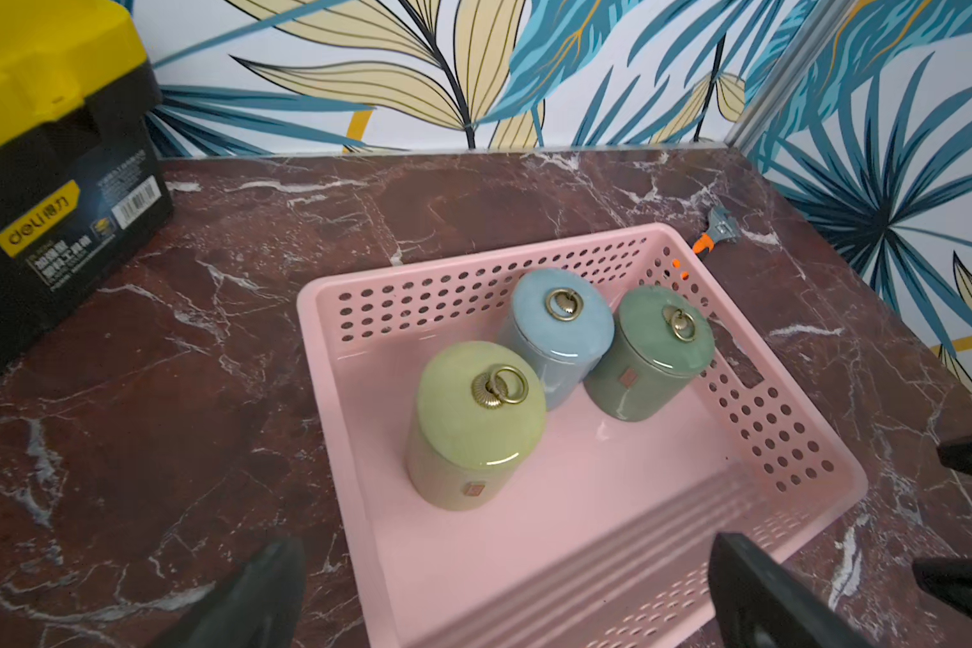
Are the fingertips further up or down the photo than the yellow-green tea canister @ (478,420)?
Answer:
In the photo, the fingertips appear further down.
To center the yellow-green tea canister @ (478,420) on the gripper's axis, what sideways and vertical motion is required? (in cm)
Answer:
Shift 1.5 cm left and 7.4 cm down.
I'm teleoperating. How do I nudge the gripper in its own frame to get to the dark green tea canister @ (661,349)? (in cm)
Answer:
Move the gripper 11.5 cm right, 8.0 cm down and 20.8 cm forward.
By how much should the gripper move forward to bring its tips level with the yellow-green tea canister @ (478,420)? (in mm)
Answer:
It's 127 mm.
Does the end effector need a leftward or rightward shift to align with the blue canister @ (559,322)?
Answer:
For the blue canister @ (559,322), it's right.
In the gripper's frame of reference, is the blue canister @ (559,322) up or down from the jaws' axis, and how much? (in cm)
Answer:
The TCP, moving up or down in the gripper frame to center on the blue canister @ (559,322), needs to go 5.4 cm down.
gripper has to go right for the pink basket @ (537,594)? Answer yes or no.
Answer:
yes
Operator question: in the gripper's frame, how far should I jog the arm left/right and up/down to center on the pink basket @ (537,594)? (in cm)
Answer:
Aligning the claw with the pink basket @ (537,594) in the end effector's frame takes 2.2 cm right and 19.9 cm down.
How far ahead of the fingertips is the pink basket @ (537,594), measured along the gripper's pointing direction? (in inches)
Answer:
Something like 4.4 in.
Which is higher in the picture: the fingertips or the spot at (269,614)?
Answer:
In the picture, the fingertips appear higher than the spot at (269,614).
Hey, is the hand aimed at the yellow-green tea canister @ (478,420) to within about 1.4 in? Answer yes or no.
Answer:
no
